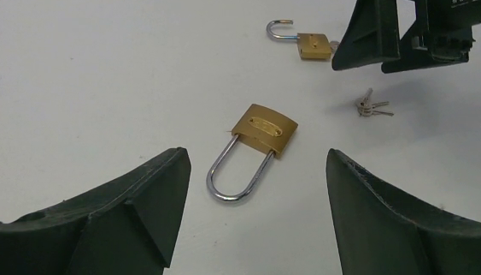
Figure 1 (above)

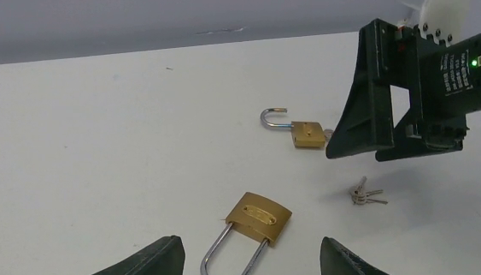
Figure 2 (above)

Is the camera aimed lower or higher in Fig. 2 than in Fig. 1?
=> higher
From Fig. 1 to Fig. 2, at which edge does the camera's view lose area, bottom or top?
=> bottom
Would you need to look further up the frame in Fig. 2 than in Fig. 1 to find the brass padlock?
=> no
